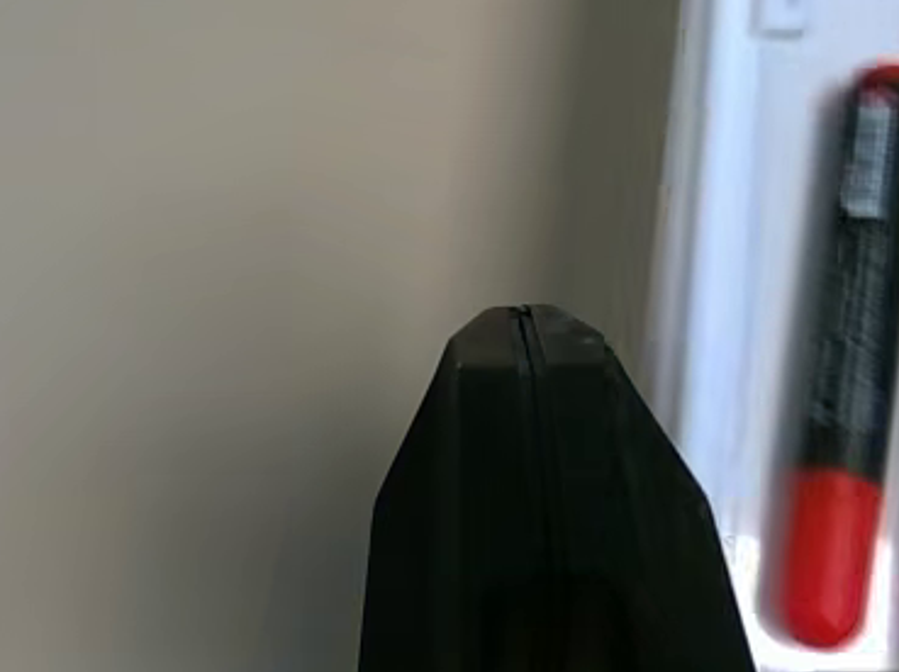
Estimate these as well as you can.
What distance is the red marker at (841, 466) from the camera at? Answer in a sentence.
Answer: It's roughly 18.4 centimetres from the lens.
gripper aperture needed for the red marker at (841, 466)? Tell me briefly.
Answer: Approximately 1.7 centimetres.
